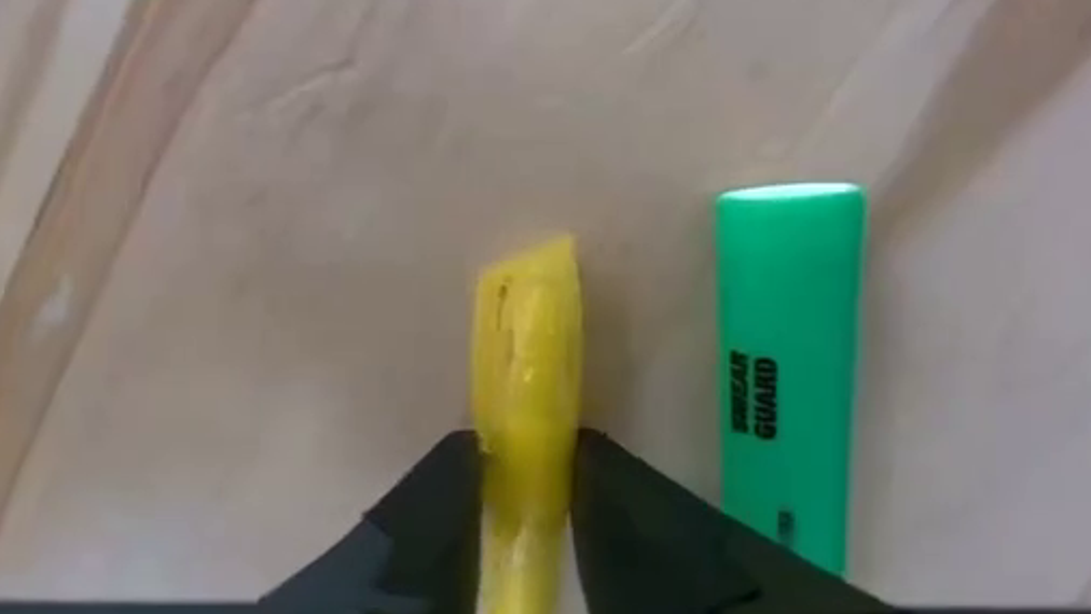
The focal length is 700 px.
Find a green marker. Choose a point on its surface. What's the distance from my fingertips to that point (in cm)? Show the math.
Where the fingertips would meet: at (535, 467), depth ≈ 11.0 cm
Green marker: at (790, 227), depth ≈ 8.5 cm
Ahead = object depth − fingertip depth = 8.5 − 11.0 = -2.5 cm
Right of the fingertips ≈ 2.9 cm
Down from the fingertips ≈ -3.3 cm
Total distance = √(ahead² + right² + down²) = √((-2.5)² + 2.9² + (-3.3)²) = 5.1 cm
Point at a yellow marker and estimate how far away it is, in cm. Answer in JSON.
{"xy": [525, 363], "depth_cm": 9.4}
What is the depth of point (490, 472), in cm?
10.2
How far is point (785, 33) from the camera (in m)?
0.10
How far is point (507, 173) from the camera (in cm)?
10.0
